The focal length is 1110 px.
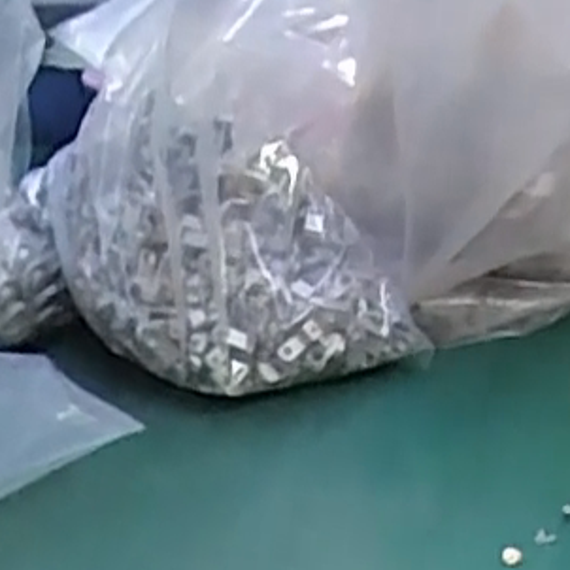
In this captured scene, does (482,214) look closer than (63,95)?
Yes

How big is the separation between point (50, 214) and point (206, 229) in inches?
3.97

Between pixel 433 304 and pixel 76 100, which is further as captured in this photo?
pixel 76 100

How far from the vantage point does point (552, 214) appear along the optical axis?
587 millimetres

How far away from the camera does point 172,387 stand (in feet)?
1.882

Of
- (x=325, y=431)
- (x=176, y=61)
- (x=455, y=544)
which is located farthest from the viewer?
(x=176, y=61)

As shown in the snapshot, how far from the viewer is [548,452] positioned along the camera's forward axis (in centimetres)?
52.8

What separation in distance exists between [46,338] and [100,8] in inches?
11.26

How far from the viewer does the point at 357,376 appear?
0.583 metres

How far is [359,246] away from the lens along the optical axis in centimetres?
59.0

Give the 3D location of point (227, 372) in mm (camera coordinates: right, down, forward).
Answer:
(-28, 44, 559)

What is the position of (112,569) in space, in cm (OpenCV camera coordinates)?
(-7.2, 11.9, 47.6)

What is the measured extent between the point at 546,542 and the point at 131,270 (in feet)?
0.816

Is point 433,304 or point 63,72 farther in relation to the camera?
point 63,72

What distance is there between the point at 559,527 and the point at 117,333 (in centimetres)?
24.3

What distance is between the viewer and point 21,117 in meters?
0.660

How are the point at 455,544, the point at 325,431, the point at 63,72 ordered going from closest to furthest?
the point at 455,544
the point at 325,431
the point at 63,72

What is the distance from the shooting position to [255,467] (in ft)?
1.713

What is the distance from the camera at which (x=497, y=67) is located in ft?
1.716

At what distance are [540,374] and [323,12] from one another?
0.225m

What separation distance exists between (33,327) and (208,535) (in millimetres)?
187

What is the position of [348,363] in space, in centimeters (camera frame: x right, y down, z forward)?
(3.3, 4.1, 57.6)

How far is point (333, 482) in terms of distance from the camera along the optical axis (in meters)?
0.508
